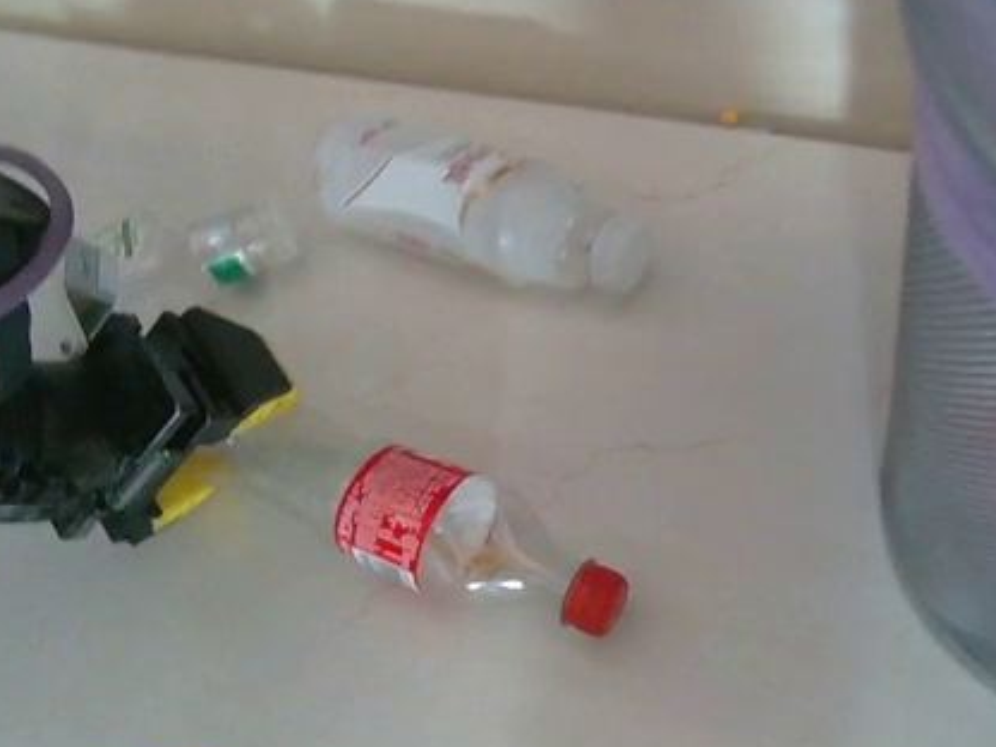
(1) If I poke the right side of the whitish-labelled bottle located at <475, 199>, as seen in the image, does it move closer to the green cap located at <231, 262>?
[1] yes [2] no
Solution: [1]
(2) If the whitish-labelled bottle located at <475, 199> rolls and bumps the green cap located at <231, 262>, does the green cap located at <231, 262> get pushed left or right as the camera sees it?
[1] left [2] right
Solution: [1]
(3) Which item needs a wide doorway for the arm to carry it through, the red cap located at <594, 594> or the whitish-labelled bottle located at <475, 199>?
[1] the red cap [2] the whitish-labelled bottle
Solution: [2]
